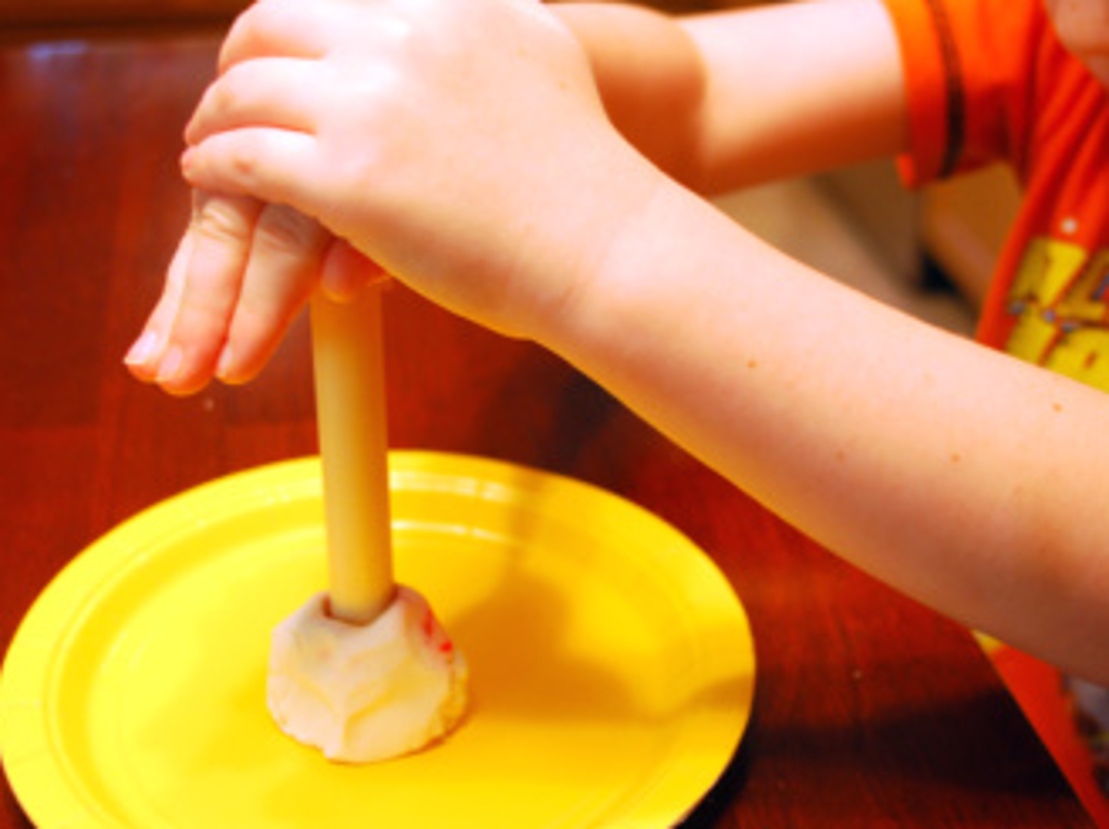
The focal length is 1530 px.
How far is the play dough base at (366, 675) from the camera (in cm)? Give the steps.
Opposite edges: (265, 675), (468, 675)
True size ≈ 6.9 cm
Apparent size = 468 - 265 = 203 px
Depth = focal length × true size / apparent size = 1530 × 6.9 / 203 = 52.0 cm
